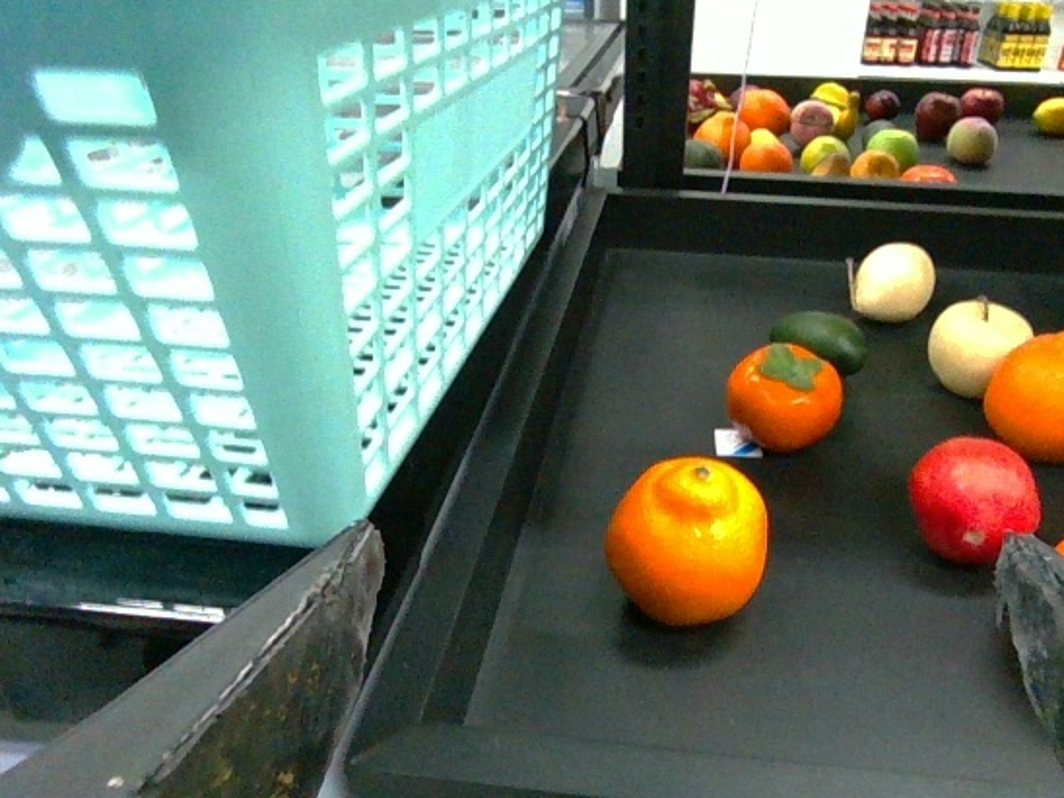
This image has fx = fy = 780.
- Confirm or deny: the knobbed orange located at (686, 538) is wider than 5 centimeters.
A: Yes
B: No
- A
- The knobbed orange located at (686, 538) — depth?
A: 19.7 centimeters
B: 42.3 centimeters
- B
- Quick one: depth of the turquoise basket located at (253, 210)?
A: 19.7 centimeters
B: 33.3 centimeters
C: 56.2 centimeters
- A
